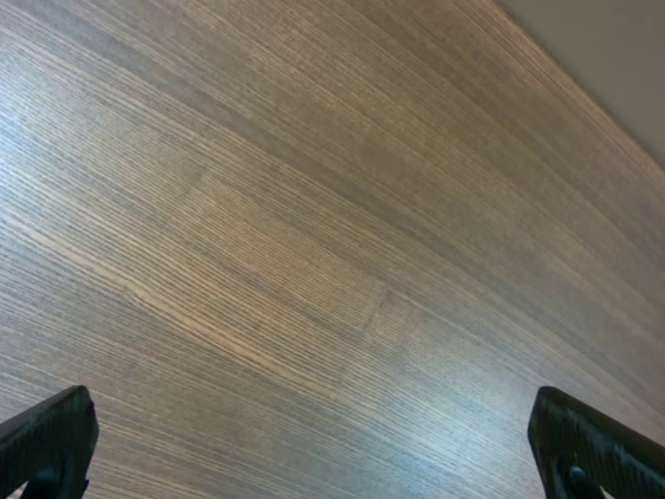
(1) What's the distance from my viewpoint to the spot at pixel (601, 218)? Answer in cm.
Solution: approx. 45.6 cm
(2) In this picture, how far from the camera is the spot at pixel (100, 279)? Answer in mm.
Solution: approx. 275 mm
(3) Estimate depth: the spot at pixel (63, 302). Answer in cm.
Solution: approx. 26.6 cm
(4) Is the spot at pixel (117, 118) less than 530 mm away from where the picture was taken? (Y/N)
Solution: Y
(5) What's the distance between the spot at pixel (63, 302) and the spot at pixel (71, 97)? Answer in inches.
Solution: approx. 5.0 in
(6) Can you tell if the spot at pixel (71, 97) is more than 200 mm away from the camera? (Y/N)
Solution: Y
